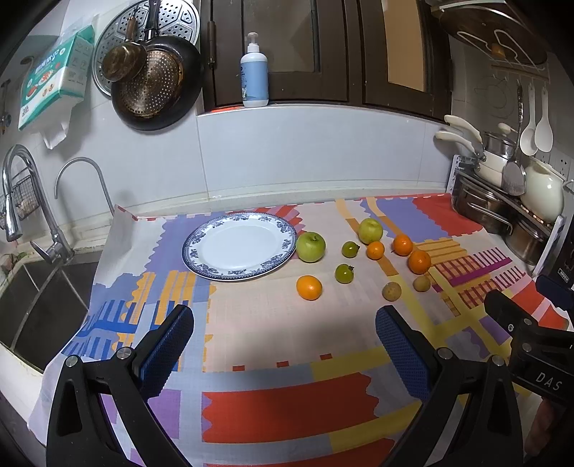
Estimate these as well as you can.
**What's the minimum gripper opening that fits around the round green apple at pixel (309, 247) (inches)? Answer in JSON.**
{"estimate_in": 1.9}

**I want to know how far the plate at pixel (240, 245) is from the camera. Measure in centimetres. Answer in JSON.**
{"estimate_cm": 41.1}

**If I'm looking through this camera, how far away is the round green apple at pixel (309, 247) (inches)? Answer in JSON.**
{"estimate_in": 13.5}

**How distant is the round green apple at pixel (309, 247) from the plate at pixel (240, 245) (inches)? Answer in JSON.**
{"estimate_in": 5.6}

